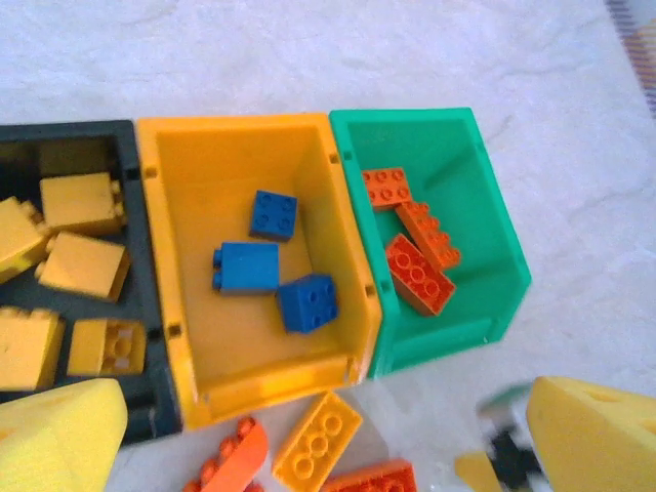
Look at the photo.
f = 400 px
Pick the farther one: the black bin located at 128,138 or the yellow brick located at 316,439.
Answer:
yellow brick
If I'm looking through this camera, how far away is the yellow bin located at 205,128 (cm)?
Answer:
24.0
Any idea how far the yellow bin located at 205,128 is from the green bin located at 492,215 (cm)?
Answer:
20.9
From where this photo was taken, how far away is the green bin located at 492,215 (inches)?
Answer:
11.7
